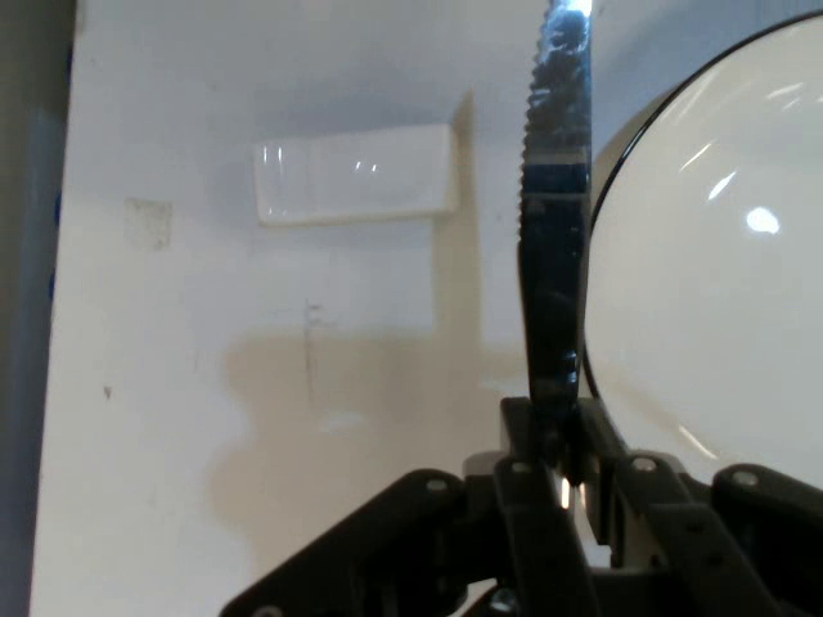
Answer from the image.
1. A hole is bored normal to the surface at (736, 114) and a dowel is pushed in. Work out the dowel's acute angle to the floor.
53 degrees
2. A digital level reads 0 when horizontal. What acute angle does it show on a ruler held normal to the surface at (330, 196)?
88 degrees
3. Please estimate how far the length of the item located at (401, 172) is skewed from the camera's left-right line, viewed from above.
5 degrees
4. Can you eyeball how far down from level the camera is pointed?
81 degrees
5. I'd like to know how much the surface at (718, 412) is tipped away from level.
9 degrees
